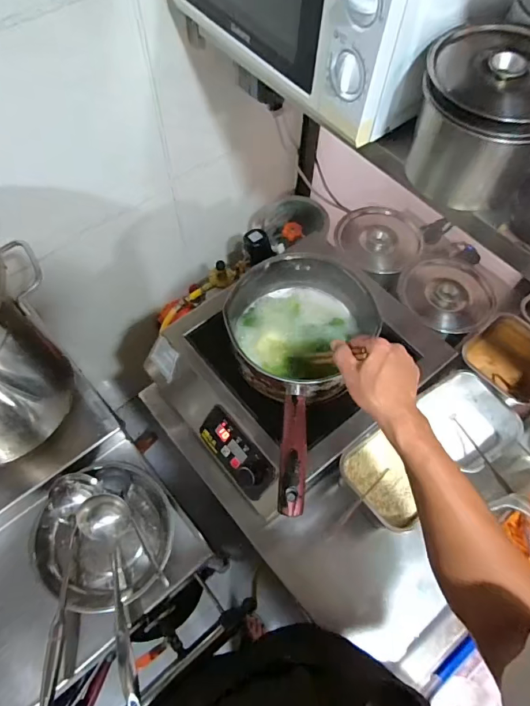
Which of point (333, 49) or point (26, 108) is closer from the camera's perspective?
point (333, 49)

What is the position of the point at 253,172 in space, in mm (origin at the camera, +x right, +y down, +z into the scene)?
(-34, -490, 1217)

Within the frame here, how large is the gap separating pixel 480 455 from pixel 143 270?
3.095 feet

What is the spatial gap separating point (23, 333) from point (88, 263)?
45.0 cm

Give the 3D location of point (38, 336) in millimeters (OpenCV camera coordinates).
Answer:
(-353, -23, 658)

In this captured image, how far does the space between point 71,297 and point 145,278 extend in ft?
0.774

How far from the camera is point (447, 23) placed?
1.825ft

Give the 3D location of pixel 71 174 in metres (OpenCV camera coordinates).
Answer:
(-0.402, -0.364, 0.907)

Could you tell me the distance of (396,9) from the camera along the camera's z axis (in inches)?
19.57

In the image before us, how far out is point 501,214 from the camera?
23.54 inches

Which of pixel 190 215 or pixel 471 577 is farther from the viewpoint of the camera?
pixel 190 215

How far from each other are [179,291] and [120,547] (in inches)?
32.22

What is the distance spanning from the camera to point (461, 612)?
0.415m

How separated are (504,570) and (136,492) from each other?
2.011ft

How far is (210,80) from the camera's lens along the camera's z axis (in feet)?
3.070

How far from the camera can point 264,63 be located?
0.686m

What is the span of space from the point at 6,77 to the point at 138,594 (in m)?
0.925

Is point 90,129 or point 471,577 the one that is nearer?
point 471,577

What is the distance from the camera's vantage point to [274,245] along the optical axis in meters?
1.321

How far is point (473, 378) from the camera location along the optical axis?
0.764m

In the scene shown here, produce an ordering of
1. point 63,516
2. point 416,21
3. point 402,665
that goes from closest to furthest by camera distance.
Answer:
point 416,21, point 402,665, point 63,516

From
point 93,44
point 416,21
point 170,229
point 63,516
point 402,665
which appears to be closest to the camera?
point 416,21

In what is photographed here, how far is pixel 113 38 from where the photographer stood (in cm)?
80.3
